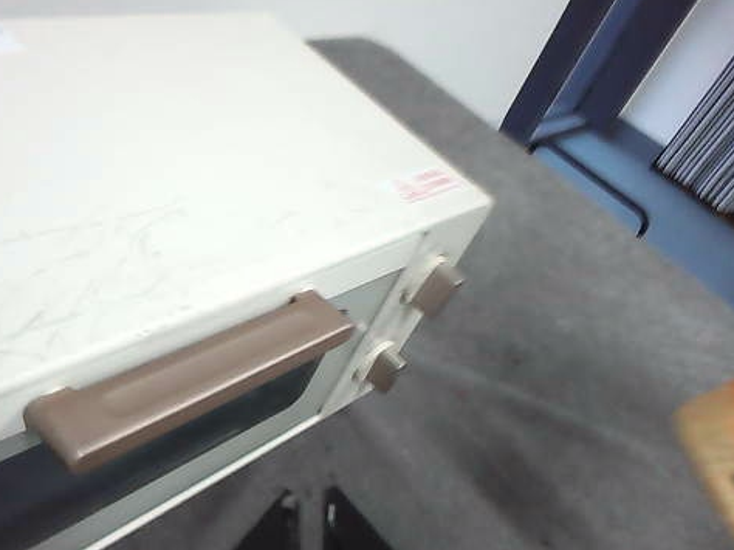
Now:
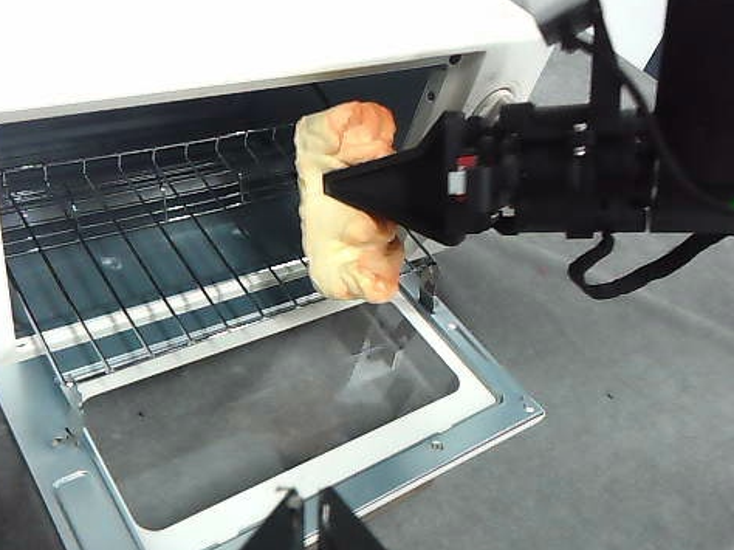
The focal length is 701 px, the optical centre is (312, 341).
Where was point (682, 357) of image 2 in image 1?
[597, 488]
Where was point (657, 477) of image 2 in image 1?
out of view
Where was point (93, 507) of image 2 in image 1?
out of view
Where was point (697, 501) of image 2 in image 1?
out of view
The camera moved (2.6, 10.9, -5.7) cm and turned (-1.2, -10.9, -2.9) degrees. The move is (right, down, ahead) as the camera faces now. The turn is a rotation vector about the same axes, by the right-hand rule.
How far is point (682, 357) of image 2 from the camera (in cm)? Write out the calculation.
Same point in image 1: (597, 488)
Lens distortion: small
Corrected for the turn = (597, 488) rotated by (1.2, 10.9, 2.9) degrees = (757, 506)
Parallax in y = 506 - 357 = 149 px
Pixels from centre = 506 - 341 = 165 px
Depth = (focal length × move down - pixels from centre × move ahead) / parallax = (701 × 10.9 - 165 × (-5.7)) / 149 = (7640.9 - (-940.5)) / 149 = 8581.4 / 149 = 57.6 cm
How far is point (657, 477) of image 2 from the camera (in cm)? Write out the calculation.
Same point in image 1: out of view, so can't triangulate
Estimated depth ≈ 48.7 cm
